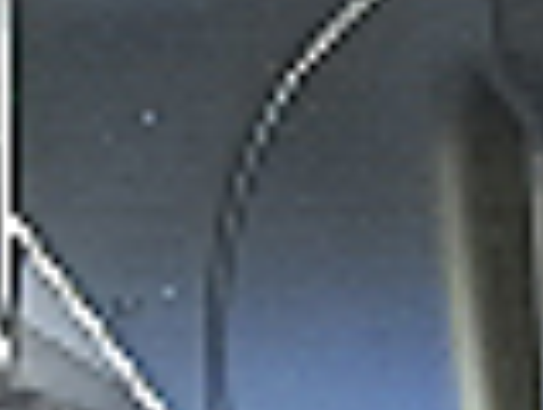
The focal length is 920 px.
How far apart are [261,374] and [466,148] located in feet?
0.449

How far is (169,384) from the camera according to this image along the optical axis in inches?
15.66

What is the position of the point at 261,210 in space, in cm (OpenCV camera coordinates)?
(-0.3, 0.2, 41.3)

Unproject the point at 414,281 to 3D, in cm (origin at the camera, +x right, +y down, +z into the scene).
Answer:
(6.5, 3.5, 41.2)

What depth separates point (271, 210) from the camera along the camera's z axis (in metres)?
0.413

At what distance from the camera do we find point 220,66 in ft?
1.380

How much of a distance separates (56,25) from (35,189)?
0.239ft

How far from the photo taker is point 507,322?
395 millimetres

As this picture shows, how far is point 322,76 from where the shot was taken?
42.6cm

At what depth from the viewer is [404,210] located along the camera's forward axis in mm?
418

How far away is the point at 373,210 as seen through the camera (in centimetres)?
41.7

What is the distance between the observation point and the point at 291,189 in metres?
0.415

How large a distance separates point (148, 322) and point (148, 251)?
0.030 m

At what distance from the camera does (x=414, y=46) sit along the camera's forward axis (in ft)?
1.421

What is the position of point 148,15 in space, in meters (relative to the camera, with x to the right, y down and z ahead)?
(-0.054, -0.085, 0.420)

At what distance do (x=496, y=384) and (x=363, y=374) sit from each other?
0.059 metres

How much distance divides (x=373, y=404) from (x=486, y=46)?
17.9 centimetres

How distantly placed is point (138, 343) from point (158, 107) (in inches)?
4.03
